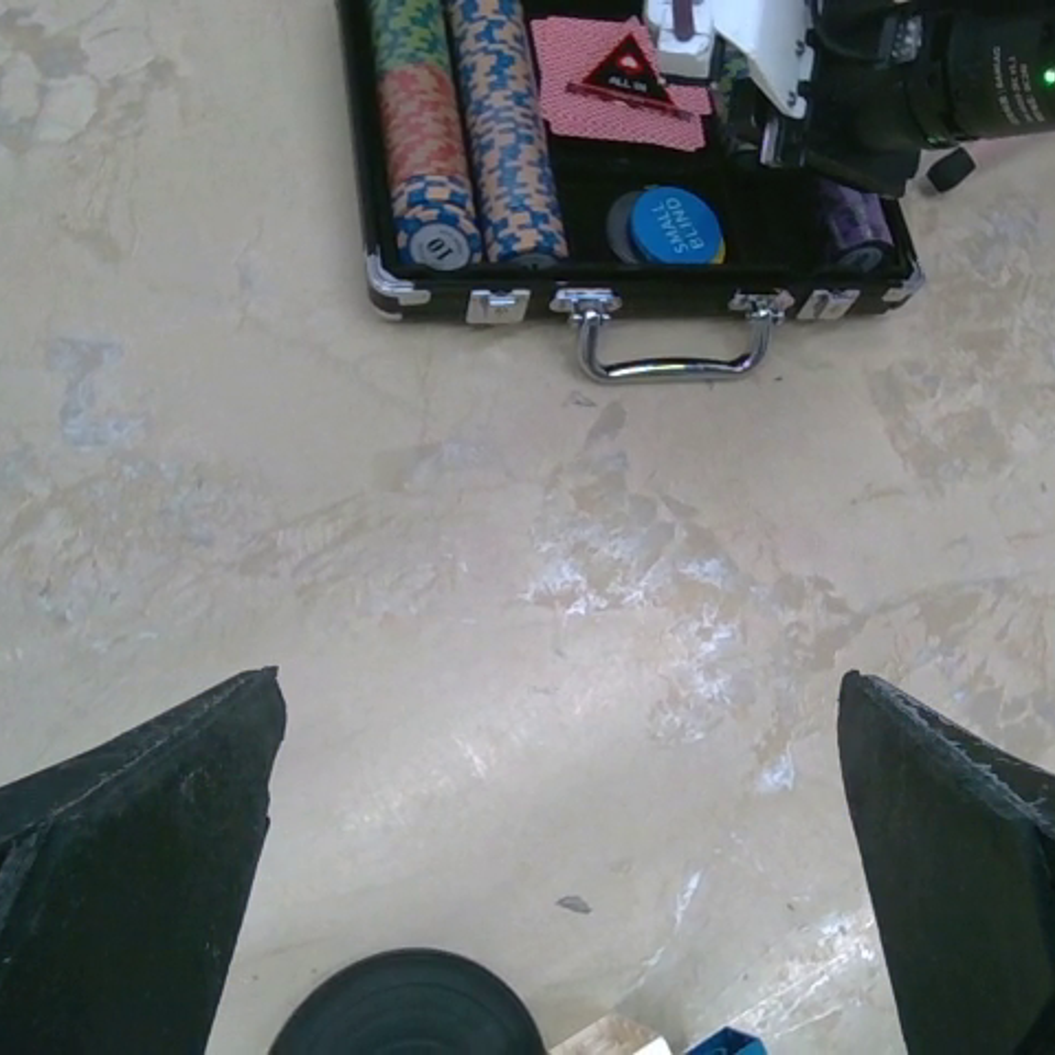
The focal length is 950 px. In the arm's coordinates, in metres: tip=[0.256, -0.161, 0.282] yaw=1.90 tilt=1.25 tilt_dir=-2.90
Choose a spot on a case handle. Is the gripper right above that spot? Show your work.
Case handle: pixel (592, 306)
Going straight down, the gripper lands at: (426, 837)
Error right in the image ≈ 0.059 m
Error up in the image ≈ 0.244 m
Image right, in the arm's axes = (cos(yaw), sin(yaw)) = (cos(1.90), sin(1.90)) = (-0.323, 0.946)
Image up, in the arm's axes = (-sin(yaw), cos(yaw)) = (-0.946, -0.323)
Move = error right × image right + error up × image up = 0.059 × (-0.323, 0.946) + 0.244 × (-0.946, -0.323) = (-0.250, -0.023) m
Target = tip + move = (0.256, -0.161) + (-0.250, -0.023) = (0.006, -0.184) m
Distance to move = √((-0.250)² + (-0.023)²) = 0.251 m
Lined up (within 0.02 m)? 0.251 ≥ 0.02, so no
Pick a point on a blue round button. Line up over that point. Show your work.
Blue round button: pixel (675, 231)
Going straight down, the gripper lands at: (426, 837)
Error right in the image ≈ 0.106 m
Error up in the image ≈ 0.305 m
Image right, in the arm's axes = (cos(yaw), sin(yaw)) = (cos(1.90), sin(1.90)) = (-0.323, 0.946)
Image up, in the arm's axes = (-sin(yaw), cos(yaw)) = (-0.946, -0.323)
Move = error right × image right + error up × image up = 0.106 × (-0.323, 0.946) + 0.305 × (-0.946, -0.323) = (-0.323, 0.002) m
Target = tip + move = (0.256, -0.161) + (-0.323, 0.002) = (-0.067, -0.159) m
Distance to move = √((-0.323)² + 0.002²) = 0.323 m
Lined up before moving (within 0.02 m)? 0.323 ≥ 0.02, so no
